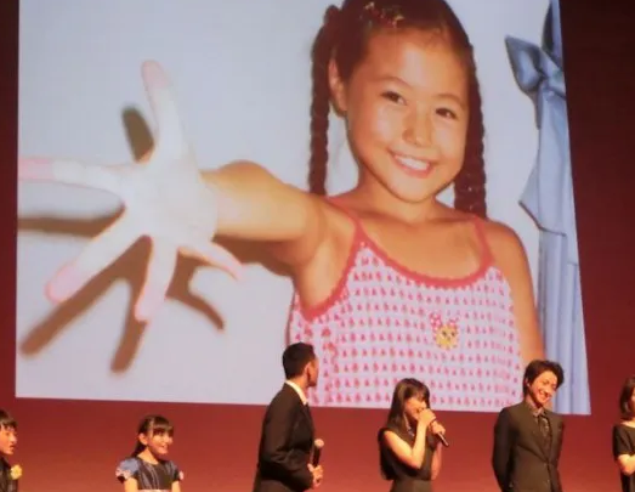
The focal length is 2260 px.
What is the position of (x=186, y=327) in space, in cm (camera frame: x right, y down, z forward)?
(-53, 33, 919)

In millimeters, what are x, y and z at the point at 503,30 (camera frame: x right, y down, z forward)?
(920, -1064, 11189)

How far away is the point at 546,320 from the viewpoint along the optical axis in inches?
425

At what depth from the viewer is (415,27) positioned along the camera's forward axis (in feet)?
35.3

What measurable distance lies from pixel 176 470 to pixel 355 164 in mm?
2965

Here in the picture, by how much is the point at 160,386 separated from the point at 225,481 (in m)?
0.53

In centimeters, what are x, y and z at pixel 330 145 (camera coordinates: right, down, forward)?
(6, -45, 1006)

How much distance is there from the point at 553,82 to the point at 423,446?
15.5ft

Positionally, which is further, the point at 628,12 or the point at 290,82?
the point at 628,12

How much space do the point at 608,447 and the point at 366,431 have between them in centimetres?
177

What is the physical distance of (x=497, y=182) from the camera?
35.5ft

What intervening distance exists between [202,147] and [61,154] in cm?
76

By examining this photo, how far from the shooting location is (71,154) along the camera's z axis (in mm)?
8985

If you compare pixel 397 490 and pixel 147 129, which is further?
pixel 147 129

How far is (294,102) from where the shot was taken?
9.92 m

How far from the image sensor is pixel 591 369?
11124mm

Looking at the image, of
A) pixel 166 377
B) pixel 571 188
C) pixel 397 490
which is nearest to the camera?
pixel 397 490

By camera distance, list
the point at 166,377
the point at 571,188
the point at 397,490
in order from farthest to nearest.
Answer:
the point at 571,188, the point at 166,377, the point at 397,490

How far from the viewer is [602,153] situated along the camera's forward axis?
38.4 ft

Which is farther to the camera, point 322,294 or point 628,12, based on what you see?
point 628,12

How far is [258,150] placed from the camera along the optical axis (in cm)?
970

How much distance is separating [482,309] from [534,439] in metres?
3.32

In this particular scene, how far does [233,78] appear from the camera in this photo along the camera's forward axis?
31.9ft
